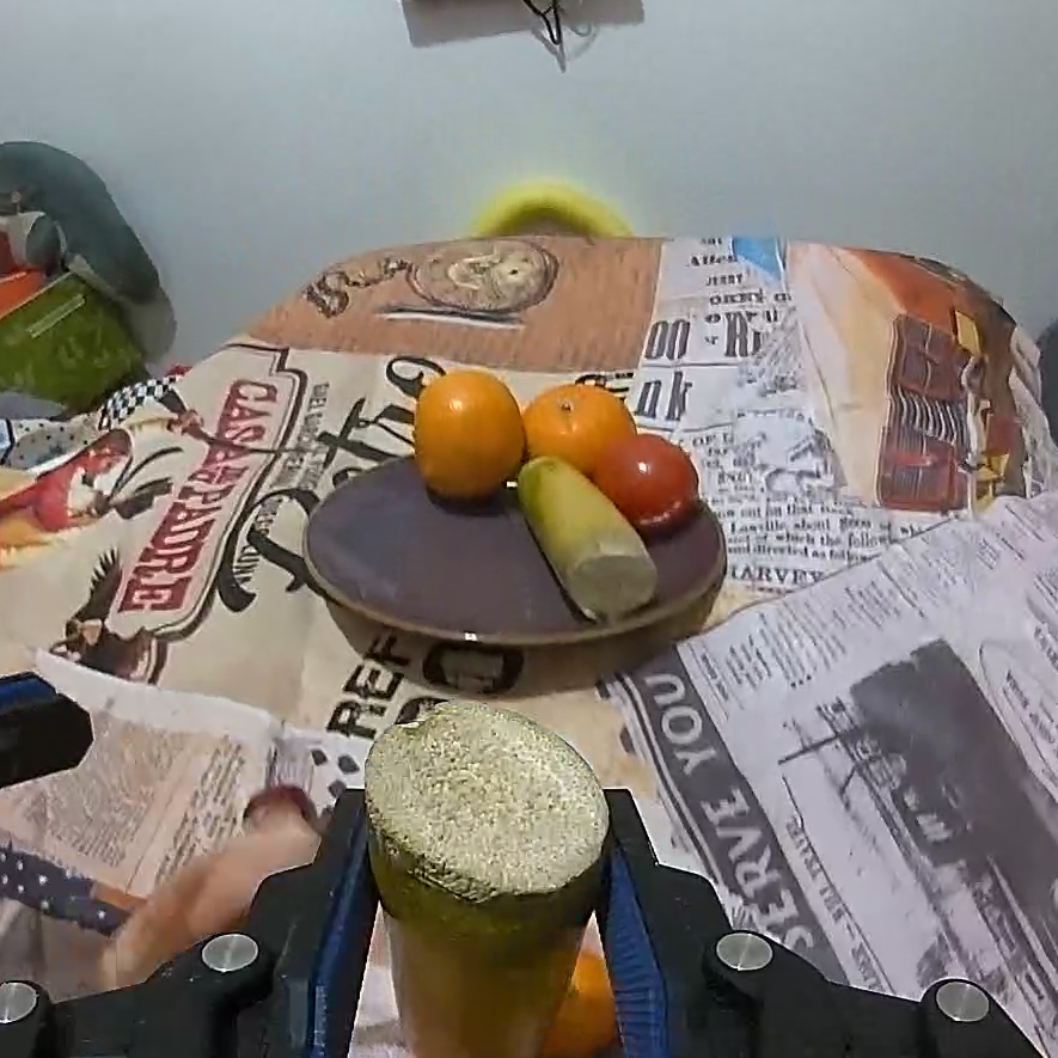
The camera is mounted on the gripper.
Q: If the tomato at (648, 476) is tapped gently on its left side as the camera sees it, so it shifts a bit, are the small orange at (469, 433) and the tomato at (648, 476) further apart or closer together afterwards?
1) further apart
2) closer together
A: 1) further apart
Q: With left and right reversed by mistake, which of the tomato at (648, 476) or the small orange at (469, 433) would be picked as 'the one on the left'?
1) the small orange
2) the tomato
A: 2) the tomato
